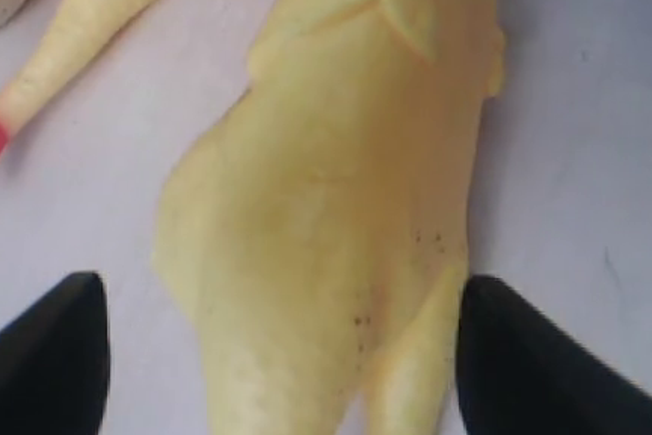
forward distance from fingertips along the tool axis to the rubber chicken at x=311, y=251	2.7 centimeters
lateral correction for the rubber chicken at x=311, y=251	0.5 centimeters right
